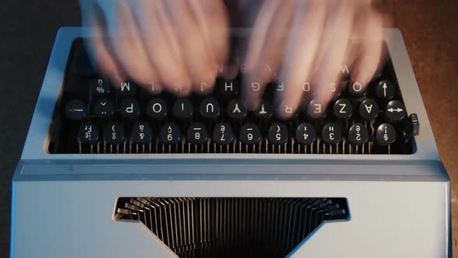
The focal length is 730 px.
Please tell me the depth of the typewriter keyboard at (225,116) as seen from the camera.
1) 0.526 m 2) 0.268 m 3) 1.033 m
1
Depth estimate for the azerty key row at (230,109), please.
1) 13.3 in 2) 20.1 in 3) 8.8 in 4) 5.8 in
2
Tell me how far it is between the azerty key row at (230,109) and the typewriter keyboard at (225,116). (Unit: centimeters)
1.6 cm
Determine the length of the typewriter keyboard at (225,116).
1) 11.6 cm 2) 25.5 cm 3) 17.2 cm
2
